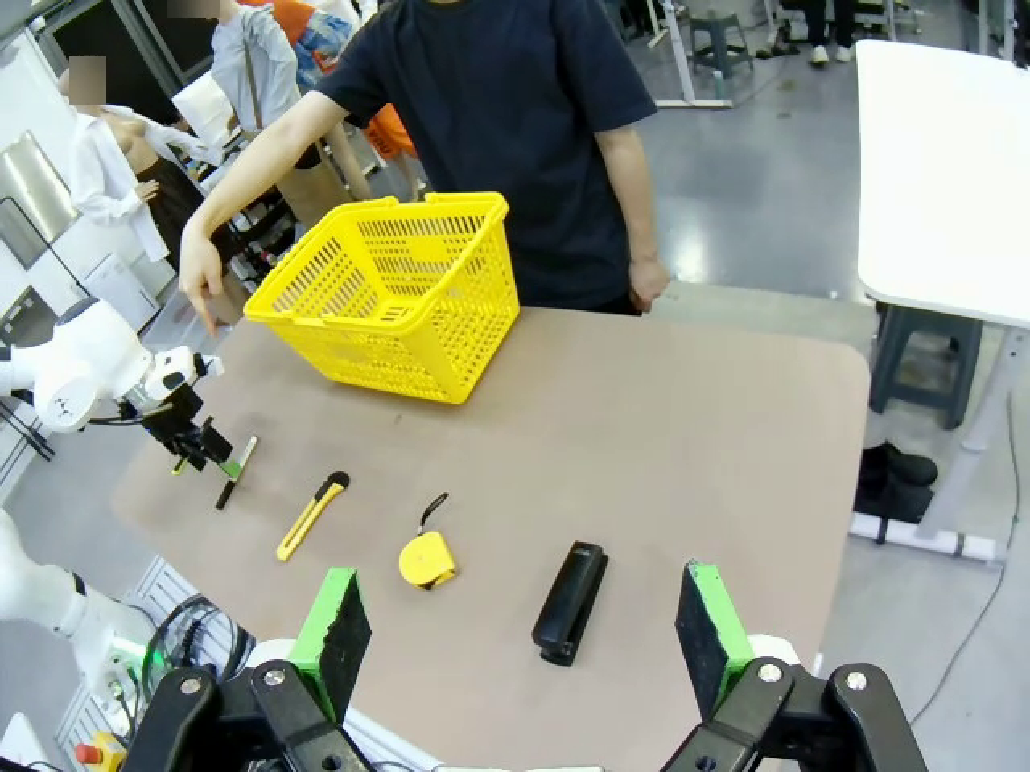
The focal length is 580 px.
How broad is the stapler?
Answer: about 4.3 cm
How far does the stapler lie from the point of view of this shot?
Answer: about 51.9 cm
